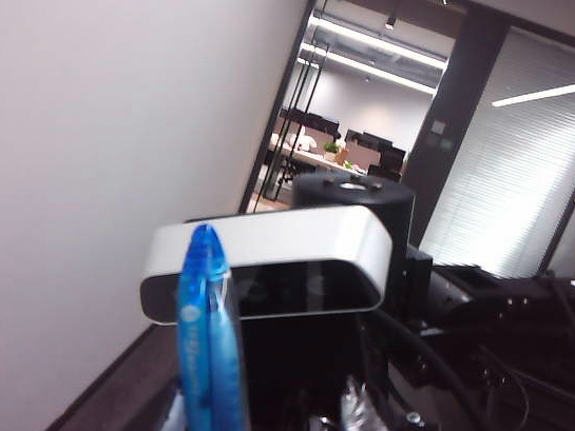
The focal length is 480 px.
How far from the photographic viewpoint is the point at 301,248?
0.139 meters

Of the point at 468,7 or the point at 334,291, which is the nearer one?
the point at 334,291

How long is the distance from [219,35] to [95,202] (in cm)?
76.0

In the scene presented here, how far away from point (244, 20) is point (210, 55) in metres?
0.302

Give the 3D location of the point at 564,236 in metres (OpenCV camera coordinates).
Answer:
(1.684, 0.128, 2.852)

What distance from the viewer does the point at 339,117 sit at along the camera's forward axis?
3.413 metres

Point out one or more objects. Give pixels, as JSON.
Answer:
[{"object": "cap", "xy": [208, 340]}]

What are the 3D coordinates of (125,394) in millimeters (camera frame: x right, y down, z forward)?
(-602, 666, 1837)

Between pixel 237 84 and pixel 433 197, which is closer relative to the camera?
pixel 237 84

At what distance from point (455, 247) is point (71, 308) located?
2.306 meters

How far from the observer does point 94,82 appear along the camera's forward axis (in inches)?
41.76

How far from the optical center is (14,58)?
812mm

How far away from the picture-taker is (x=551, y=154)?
2800mm

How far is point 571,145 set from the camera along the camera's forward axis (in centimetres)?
277.6

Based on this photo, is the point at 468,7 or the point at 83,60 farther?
the point at 468,7

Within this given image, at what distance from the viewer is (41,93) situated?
0.906 meters

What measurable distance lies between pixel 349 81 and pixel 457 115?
858 millimetres

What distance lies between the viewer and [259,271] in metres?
0.140
